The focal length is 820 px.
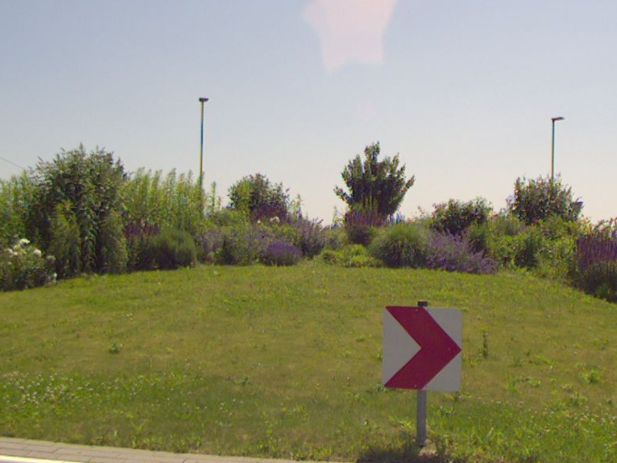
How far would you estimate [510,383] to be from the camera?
675 cm

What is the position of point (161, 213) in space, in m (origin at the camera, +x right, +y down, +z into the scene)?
(-2.64, -0.32, 14.92)

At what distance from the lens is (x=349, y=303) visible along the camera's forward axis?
368 inches

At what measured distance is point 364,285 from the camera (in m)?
10.5

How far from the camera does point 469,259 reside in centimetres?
1289

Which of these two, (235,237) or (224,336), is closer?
(224,336)

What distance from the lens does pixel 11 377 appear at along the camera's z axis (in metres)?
6.45

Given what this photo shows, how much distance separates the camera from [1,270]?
1123cm

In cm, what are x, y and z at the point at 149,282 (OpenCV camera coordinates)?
(-201, 62, 1049)

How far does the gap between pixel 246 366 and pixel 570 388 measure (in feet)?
8.97

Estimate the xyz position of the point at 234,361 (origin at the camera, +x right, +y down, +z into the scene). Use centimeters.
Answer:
(-64, 109, 722)

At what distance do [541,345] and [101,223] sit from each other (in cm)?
653

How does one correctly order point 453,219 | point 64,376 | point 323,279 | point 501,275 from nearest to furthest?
point 64,376
point 323,279
point 501,275
point 453,219

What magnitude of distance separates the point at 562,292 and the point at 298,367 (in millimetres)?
5083

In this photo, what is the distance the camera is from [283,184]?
826 inches

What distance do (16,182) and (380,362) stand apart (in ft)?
29.5

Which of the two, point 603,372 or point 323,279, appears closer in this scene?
point 603,372

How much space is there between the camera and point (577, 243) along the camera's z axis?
12117mm

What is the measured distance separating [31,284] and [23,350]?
11.0 feet

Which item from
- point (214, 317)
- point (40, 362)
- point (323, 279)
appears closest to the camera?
point (40, 362)

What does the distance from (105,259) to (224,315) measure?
12.1 ft

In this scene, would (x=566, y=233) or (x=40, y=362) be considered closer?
(x=40, y=362)

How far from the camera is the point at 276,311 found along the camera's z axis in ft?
29.7
